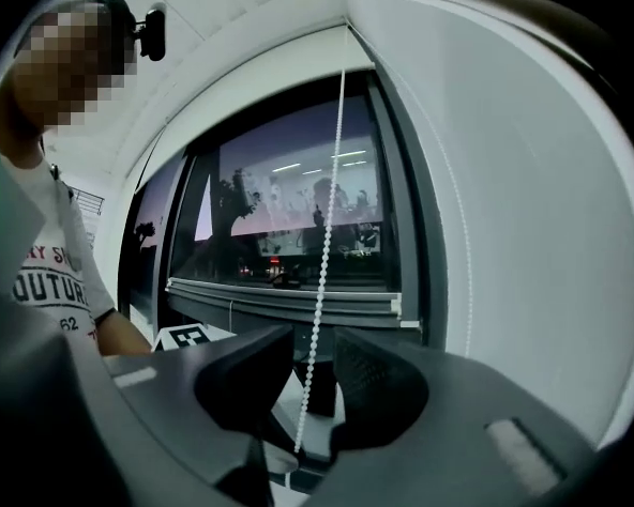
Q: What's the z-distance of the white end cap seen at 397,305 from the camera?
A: 10.2 inches
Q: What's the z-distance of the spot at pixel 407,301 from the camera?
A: 9.9 inches
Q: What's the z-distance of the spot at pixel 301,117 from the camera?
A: 17.3 inches
